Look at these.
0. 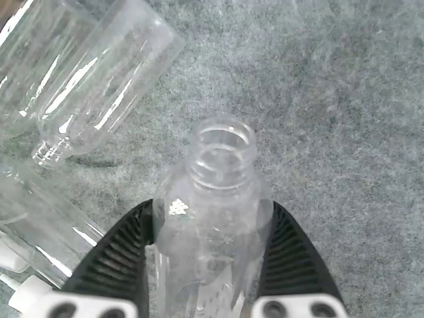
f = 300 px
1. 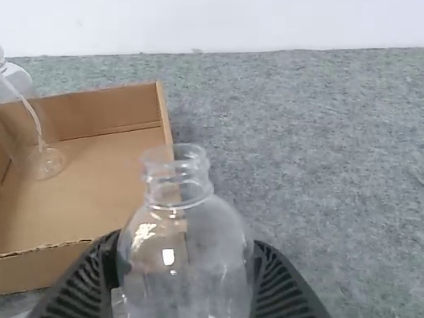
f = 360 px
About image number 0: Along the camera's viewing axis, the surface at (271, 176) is 7.8 inches out.
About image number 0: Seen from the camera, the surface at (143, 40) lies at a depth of 7.6 inches.
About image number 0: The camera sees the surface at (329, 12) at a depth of 7.3 inches.
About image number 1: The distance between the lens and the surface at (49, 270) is 8.8 inches.
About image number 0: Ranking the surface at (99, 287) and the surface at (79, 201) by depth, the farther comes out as the surface at (79, 201).
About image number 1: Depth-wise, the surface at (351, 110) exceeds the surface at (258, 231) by 4.0 inches.
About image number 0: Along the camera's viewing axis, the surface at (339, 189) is 7.8 inches out.
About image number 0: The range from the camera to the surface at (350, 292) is 8.1 inches.
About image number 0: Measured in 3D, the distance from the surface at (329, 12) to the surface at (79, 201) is 8.0 inches.
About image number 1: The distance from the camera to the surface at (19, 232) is 10.7 inches.
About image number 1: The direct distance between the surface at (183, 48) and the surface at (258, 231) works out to 11.2 inches.
